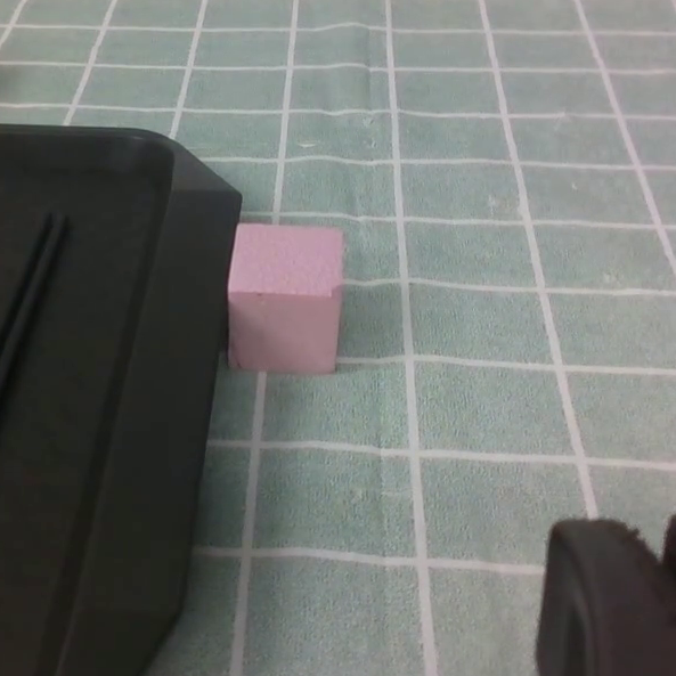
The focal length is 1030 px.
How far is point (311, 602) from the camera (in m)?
0.260
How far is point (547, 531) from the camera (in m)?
0.276
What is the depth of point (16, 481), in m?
0.290
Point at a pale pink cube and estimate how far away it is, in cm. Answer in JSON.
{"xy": [288, 258], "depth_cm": 31.8}
